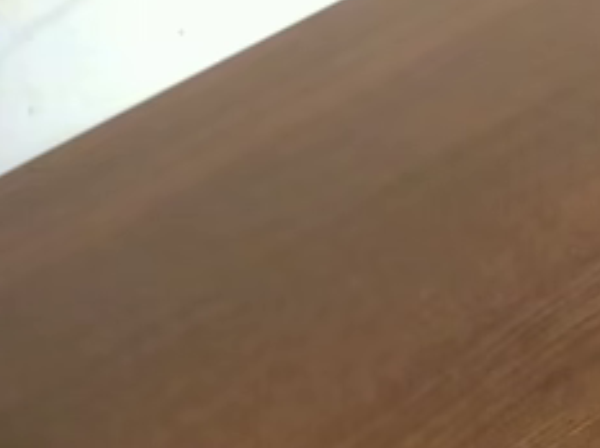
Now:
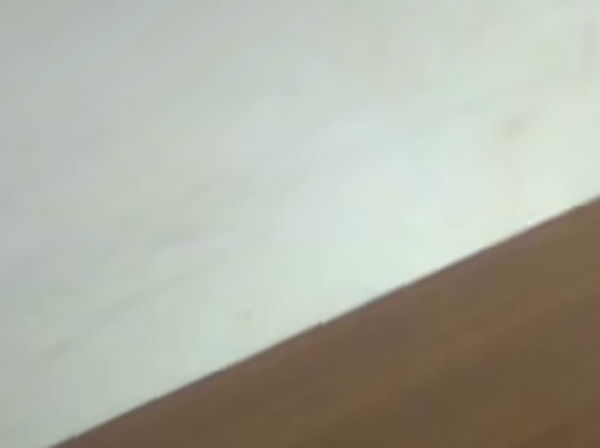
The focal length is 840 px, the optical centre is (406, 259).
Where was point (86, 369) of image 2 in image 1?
[8, 96]
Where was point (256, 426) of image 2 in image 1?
[199, 142]
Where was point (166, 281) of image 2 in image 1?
out of view
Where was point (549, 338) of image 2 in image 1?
[511, 31]
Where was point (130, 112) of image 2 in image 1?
out of view
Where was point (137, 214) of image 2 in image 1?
out of view
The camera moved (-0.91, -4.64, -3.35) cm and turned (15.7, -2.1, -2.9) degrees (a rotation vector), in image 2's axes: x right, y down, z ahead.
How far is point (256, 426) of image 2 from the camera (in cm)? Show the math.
In image 1: (199, 142)
Lens distortion: small
With the camera's turn undone = (199, 142) rotated by (-15.7, 2.1, 2.9) degrees = (232, 364)
Disparity in y = 364 − 426 = -62 px
Pixels from centre = 364 − 259 = 105 px
Depth = (focal length × move down − pixels from centre × move ahead) ÷ disparity = (840 × (-4.64) − 105 × (-3.35)) ÷ (-62) = (-3897.6 − (-351.75)) ÷ (-62) = -3545.85 ÷ (-62) = 57.2 cm
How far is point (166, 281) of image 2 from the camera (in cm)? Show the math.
In image 1: out of view, so can't triangulate
Estimated depth ≈ 62.9 cm
